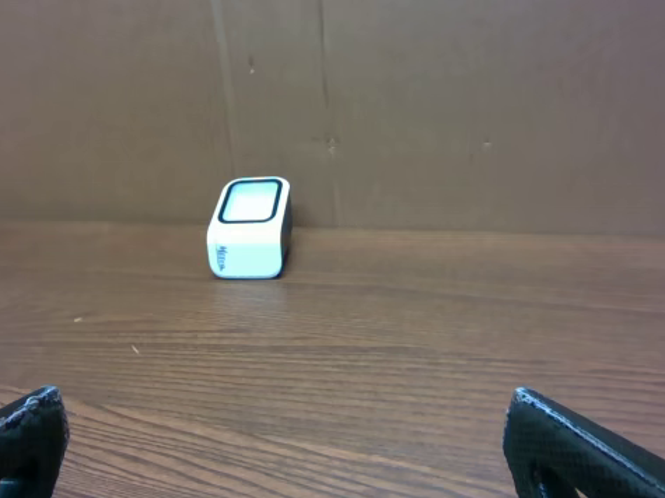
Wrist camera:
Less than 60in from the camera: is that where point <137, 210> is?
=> Yes.
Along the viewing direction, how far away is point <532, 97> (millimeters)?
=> 533mm.
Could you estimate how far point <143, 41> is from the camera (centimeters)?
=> 60.9cm.
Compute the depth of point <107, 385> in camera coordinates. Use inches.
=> 14.8in.
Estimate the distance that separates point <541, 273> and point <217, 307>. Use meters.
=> 0.347m.
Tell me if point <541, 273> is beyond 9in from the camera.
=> Yes.
